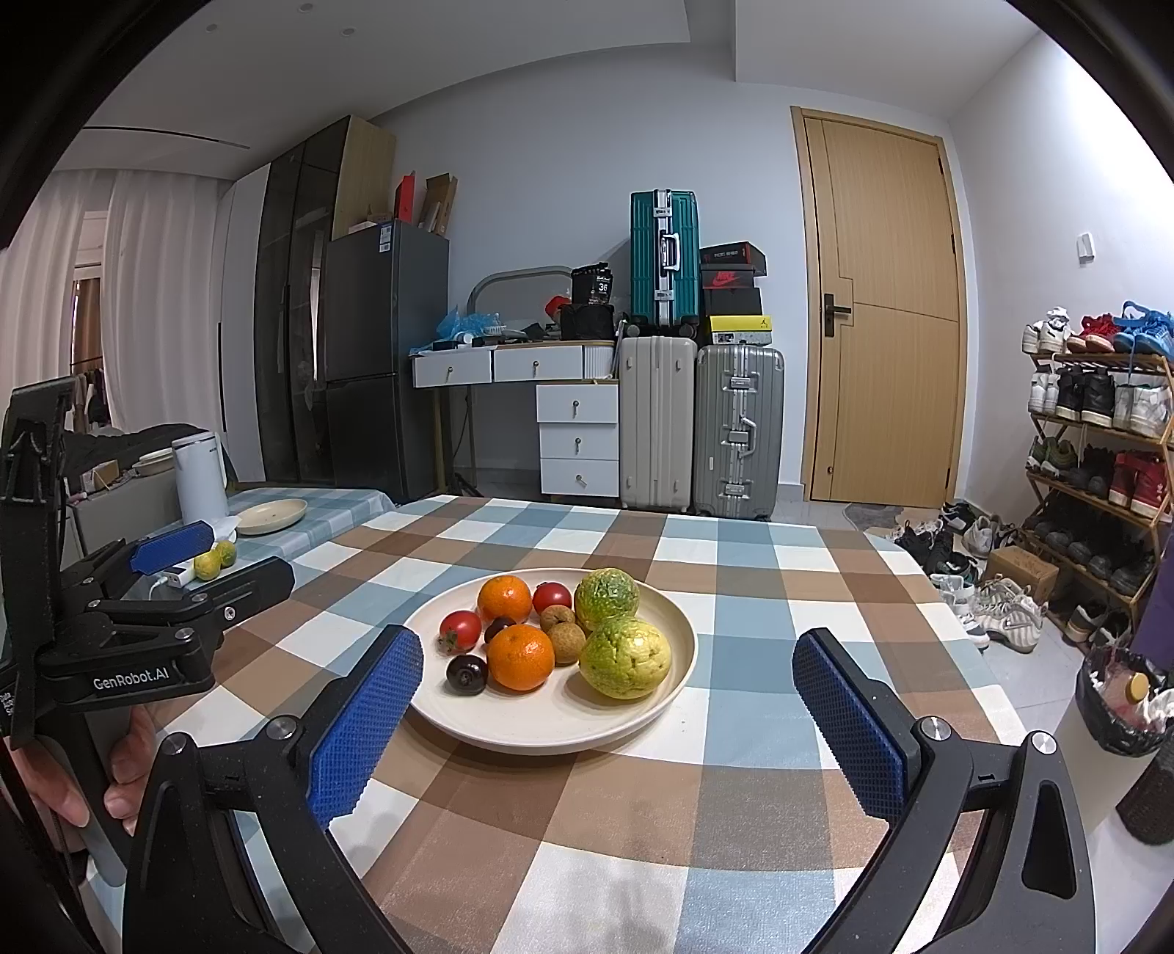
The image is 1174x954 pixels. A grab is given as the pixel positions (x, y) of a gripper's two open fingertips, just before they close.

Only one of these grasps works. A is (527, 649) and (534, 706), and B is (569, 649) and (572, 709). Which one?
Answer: A

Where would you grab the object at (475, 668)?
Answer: [[480, 654], [560, 709]]

